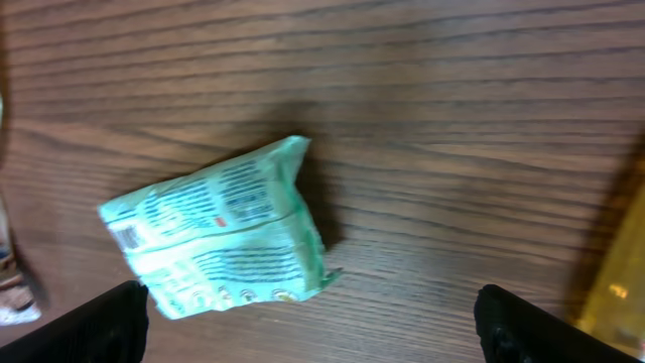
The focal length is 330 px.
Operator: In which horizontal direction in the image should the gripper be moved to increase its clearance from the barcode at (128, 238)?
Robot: right
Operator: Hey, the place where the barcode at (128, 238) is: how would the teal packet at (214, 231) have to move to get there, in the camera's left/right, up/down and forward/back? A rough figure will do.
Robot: left 5 cm, down 1 cm and forward 1 cm
